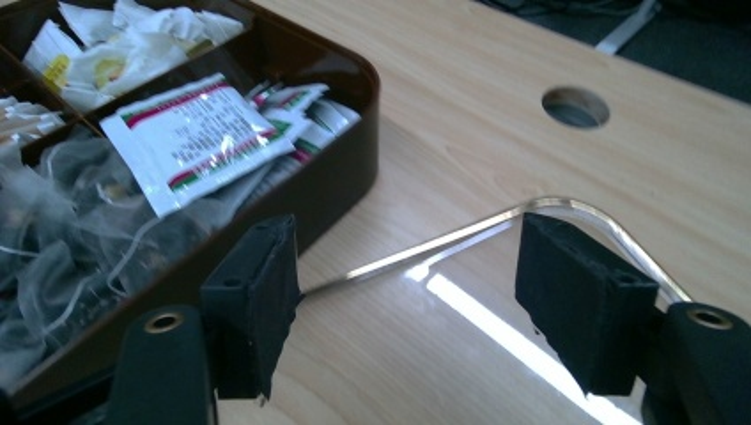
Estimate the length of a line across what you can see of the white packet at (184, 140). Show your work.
Real span ≈ 6.5 cm
Endpoints: (131, 168), (251, 106)
Span in the image = sqrt((251 - 131)^2 + (168 - 106)^2) = 135 px
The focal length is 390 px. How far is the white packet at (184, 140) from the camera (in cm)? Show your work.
Distance = focal length * real span / span in the image = 390 * 6.5 / 135 = 18.8 cm
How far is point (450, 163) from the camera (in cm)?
25.7
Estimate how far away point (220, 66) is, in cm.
25.5
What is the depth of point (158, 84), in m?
0.229
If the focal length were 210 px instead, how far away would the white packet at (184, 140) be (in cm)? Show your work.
Distance = focal length * real span / span in the image = 210 * 6.5 / 135 = 10.1 cm
